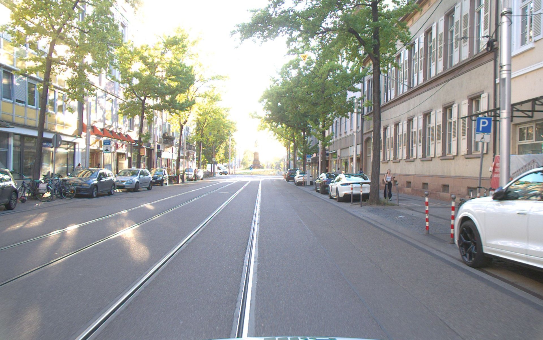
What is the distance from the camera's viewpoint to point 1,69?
78.5 ft

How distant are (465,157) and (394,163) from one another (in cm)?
1100

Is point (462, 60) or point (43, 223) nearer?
point (43, 223)

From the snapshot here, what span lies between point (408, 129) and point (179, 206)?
16919mm

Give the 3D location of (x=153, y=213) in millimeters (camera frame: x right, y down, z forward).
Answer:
(-4067, 1465, 15215)

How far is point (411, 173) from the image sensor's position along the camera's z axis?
28.1m

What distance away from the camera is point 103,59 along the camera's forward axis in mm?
22711

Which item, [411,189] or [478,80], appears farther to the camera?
[411,189]

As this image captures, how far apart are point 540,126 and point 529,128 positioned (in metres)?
0.56

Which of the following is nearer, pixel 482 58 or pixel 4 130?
pixel 482 58

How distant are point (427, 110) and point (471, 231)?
1863 cm

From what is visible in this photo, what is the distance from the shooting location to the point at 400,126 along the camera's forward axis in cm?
3053

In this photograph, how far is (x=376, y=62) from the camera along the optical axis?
2058 centimetres

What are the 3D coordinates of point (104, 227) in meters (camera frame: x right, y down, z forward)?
(-4.37, 1.45, 11.64)

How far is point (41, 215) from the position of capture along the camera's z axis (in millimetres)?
14523

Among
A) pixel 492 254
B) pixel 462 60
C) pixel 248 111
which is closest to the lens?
pixel 492 254

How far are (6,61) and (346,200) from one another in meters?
19.3

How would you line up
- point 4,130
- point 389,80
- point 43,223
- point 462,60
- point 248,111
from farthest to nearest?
point 248,111, point 389,80, point 4,130, point 462,60, point 43,223

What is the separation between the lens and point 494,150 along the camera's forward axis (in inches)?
706

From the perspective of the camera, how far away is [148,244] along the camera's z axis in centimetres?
897

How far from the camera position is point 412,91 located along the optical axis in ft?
92.3

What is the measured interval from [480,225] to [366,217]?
8.19 metres

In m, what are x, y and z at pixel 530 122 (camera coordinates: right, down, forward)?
(8.96, -1.49, 16.03)
